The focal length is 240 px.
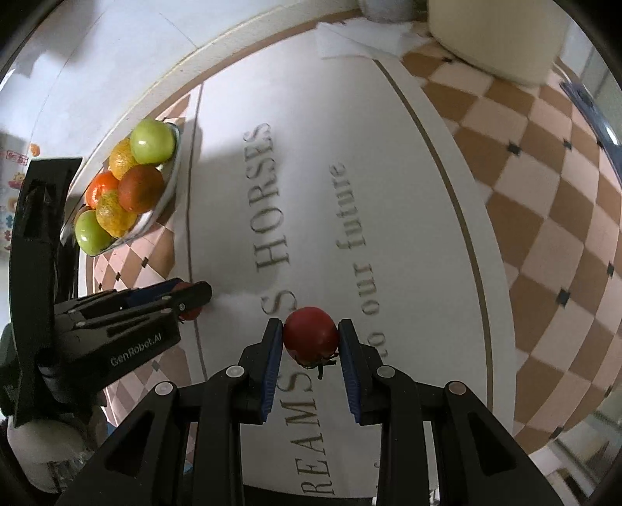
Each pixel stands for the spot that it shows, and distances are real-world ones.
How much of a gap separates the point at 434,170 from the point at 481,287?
0.087m

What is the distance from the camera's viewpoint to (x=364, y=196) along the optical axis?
0.530ft

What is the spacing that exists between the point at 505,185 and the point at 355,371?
0.165 meters

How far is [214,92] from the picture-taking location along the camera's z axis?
0.812ft

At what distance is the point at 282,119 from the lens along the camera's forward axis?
0.645 feet

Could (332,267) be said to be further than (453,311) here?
Yes

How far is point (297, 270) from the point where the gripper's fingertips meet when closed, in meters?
0.054

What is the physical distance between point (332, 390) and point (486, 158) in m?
0.206

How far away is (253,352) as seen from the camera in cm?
9.5

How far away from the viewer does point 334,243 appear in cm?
16.4

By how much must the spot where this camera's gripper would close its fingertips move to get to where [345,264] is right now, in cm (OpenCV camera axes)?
(2.3, -3.6, 3.1)

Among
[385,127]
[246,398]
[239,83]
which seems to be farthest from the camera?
[239,83]

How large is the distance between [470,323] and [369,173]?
0.125 m

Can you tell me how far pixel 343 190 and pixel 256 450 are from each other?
228 mm

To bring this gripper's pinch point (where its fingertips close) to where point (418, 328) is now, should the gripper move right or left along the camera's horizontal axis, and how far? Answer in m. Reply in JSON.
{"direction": "right", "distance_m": 0.068}

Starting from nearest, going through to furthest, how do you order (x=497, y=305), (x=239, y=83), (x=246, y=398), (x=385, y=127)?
(x=246, y=398) < (x=497, y=305) < (x=385, y=127) < (x=239, y=83)

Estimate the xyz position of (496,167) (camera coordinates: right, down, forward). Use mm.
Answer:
(140, -72, 129)

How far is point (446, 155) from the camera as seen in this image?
5.65 inches

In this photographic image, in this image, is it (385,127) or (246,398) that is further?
(385,127)

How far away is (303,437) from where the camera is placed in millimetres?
150

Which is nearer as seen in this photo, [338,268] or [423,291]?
[423,291]

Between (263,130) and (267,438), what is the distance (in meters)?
0.277

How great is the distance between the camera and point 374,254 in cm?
15.4

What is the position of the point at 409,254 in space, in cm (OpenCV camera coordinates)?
(6.5, -0.6, 14.6)

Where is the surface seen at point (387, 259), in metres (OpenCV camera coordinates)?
(0.051, -0.003, 0.151)

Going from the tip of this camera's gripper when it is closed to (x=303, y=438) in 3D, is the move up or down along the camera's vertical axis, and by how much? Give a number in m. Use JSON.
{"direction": "down", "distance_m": 0.099}

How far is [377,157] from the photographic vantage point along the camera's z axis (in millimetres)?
162
